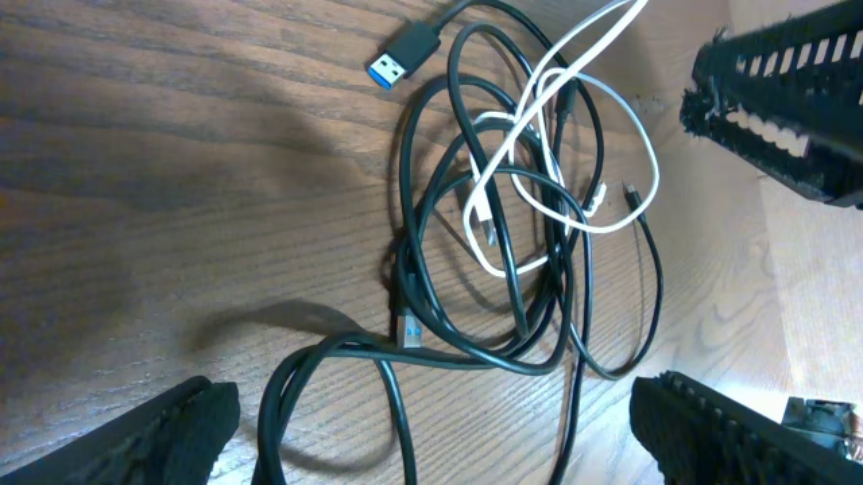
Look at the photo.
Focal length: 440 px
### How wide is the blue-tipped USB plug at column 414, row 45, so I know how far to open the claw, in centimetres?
Looks like 1.5 centimetres.

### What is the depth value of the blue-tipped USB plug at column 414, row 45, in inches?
That's 7.7 inches.

